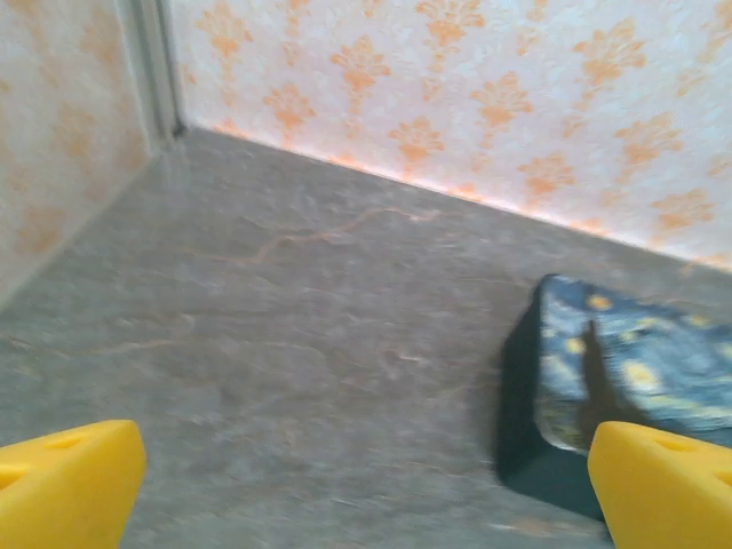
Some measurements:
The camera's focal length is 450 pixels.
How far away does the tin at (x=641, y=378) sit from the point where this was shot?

It's about 26 centimetres away.

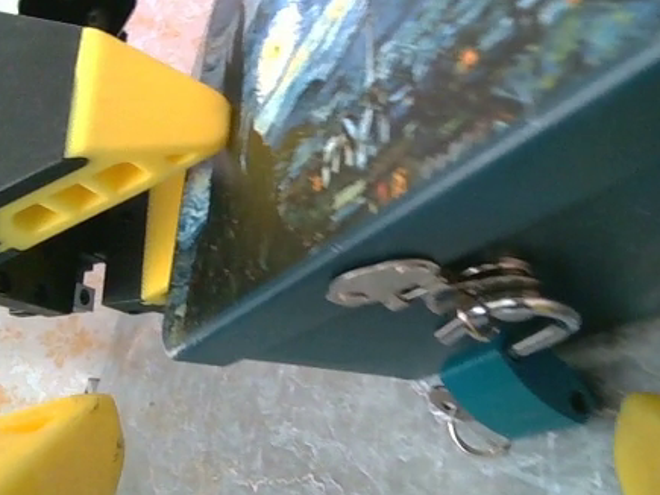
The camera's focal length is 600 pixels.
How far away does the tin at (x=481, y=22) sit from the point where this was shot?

It's about 7 centimetres away.

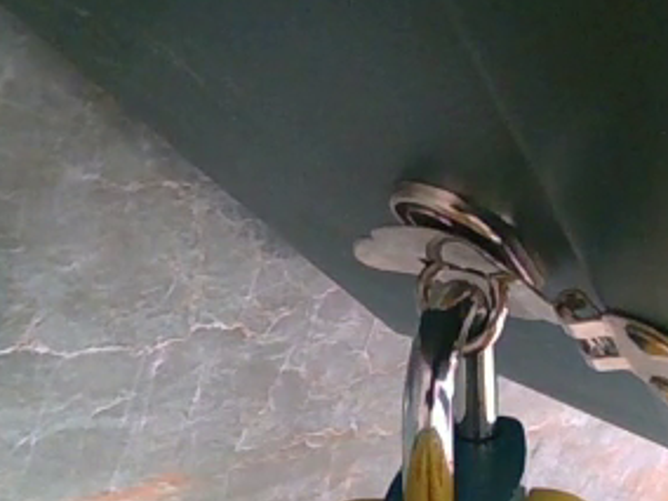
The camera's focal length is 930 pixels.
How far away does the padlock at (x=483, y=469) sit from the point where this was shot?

It's about 8 centimetres away.

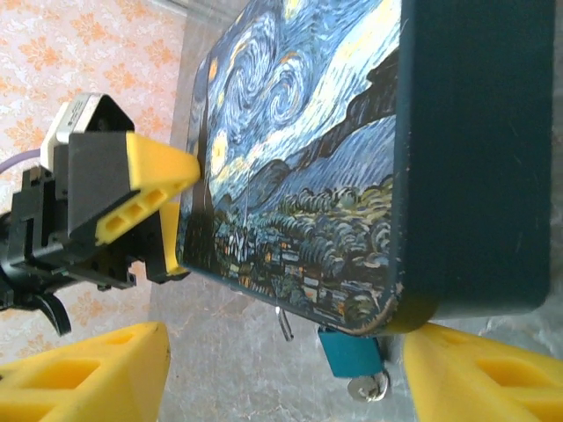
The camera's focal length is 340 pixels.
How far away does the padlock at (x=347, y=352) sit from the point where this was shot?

It's about 15 centimetres away.

